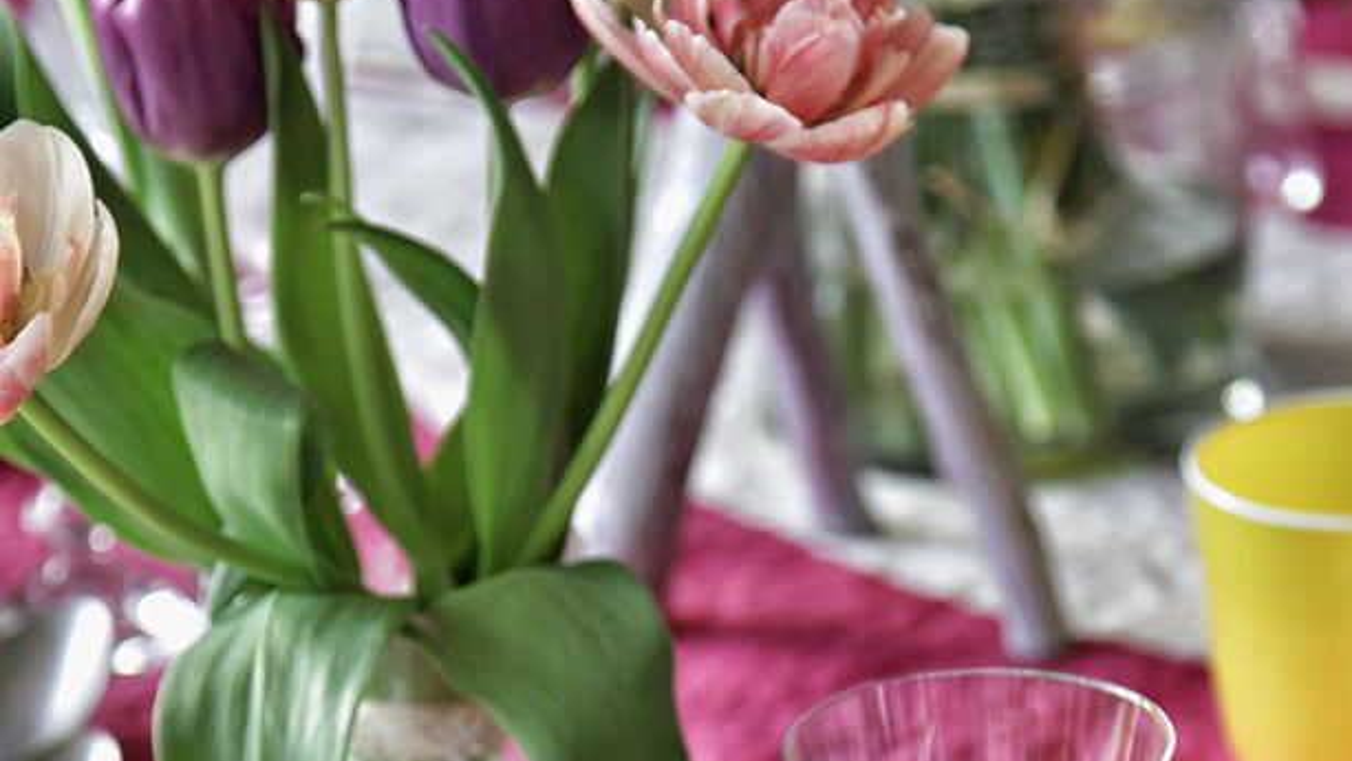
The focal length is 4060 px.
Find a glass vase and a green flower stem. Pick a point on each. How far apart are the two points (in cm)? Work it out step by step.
Glass vase: at (1075, 219), depth ≈ 110.0 cm
Green flower stem: at (371, 356), depth ≈ 82.6 cm
Difference in the image plane ≈ 17.2 cm
Depth difference = 110.0 - 82.6 = 27.4 cm
Total distance = √(difference in the image plane² + depth difference²) = √(17.2² + 27.4²) = 32.4 cm
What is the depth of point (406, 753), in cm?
84.7
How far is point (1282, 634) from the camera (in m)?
0.944
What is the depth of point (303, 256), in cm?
82.4
